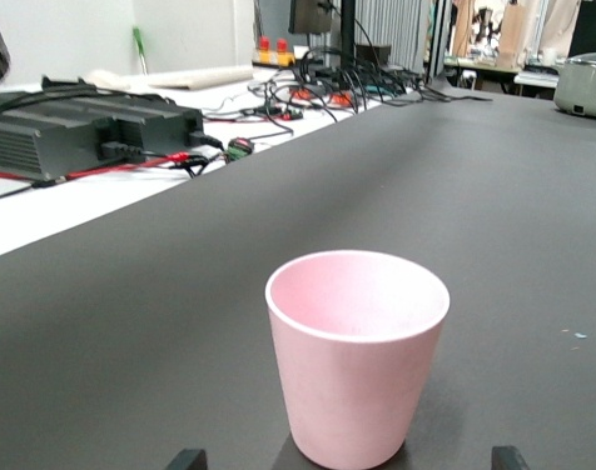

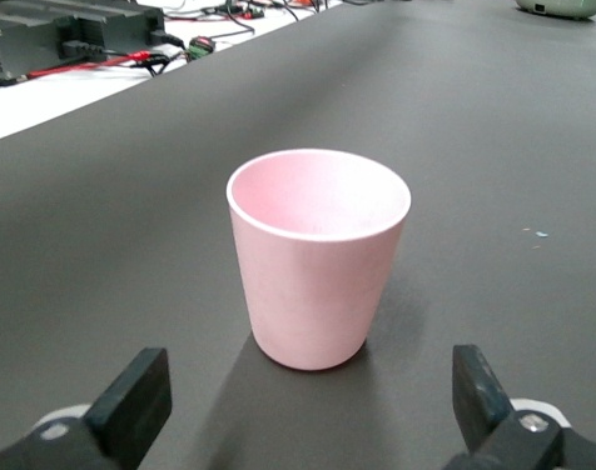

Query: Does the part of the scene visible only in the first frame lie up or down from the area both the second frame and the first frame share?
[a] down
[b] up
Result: b
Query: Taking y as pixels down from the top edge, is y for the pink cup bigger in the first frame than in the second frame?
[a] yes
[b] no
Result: a
